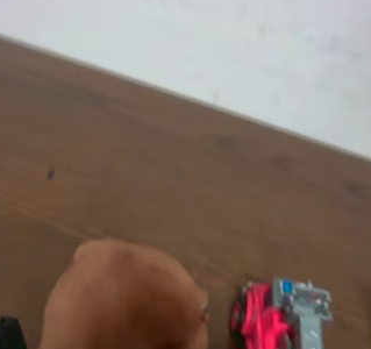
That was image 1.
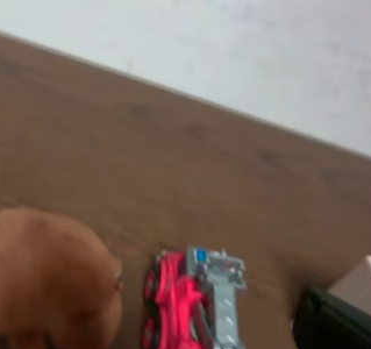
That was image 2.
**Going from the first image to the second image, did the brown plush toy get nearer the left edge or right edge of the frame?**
left edge

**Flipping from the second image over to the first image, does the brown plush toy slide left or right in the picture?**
right

